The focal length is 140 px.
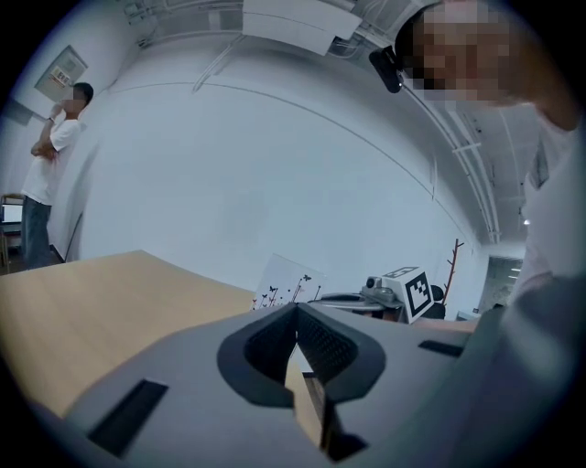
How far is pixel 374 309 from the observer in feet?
0.521

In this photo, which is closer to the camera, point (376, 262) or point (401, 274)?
point (401, 274)

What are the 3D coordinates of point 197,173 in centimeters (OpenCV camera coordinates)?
(-57.2, -36.3, 69.0)

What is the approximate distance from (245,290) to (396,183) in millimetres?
1404

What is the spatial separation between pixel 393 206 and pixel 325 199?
0.621m

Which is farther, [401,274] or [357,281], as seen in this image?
[357,281]

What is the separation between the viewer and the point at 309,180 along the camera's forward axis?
831 millimetres

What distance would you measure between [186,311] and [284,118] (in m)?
1.197

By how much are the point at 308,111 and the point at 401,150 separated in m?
0.955

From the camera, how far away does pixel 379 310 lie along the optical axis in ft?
0.523

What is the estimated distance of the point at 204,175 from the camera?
70.2 cm

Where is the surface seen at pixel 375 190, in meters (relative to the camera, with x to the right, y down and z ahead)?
(0.627, -0.330, 0.934)

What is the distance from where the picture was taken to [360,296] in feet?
0.712

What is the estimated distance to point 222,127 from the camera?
704 mm

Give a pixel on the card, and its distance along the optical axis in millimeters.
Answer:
(287, 281), 192 millimeters

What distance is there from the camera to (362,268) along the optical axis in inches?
36.22

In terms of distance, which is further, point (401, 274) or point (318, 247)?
point (318, 247)

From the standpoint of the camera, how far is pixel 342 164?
2.873ft
